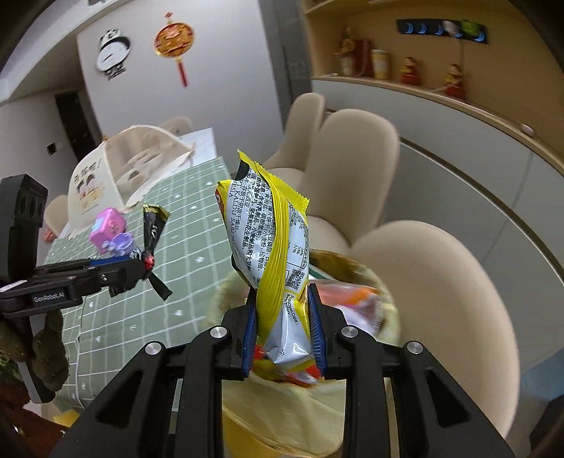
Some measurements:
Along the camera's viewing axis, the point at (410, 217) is 0.77 metres out.
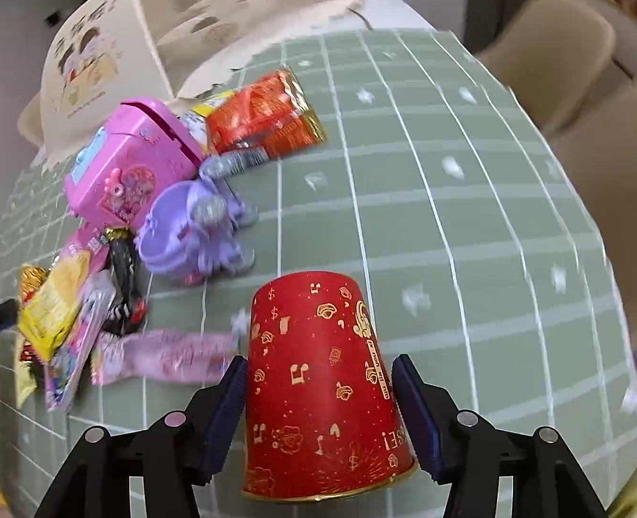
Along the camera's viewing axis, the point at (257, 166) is 0.22 metres out.
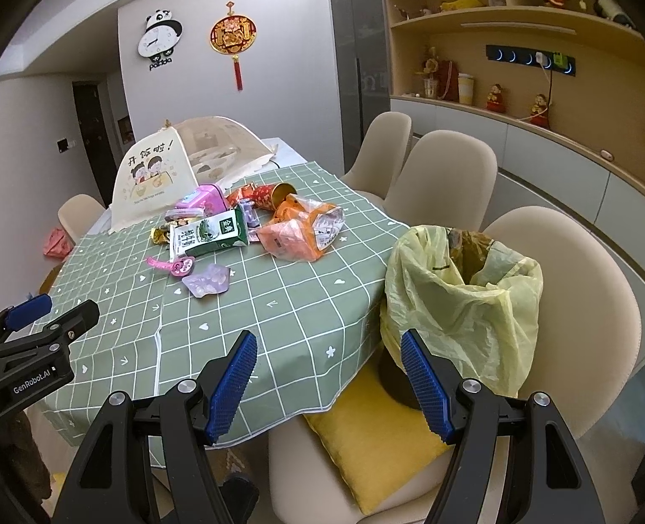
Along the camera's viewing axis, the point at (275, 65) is 1.66 metres out.
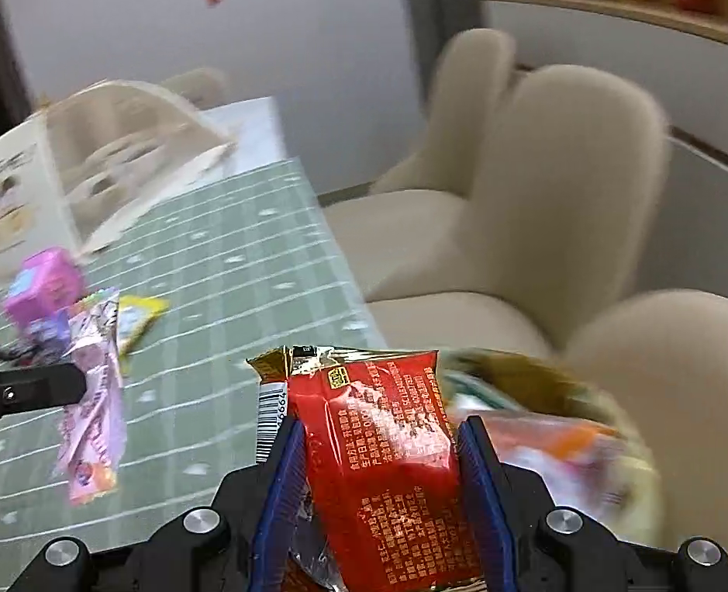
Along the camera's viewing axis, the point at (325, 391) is 0.13 metres out.
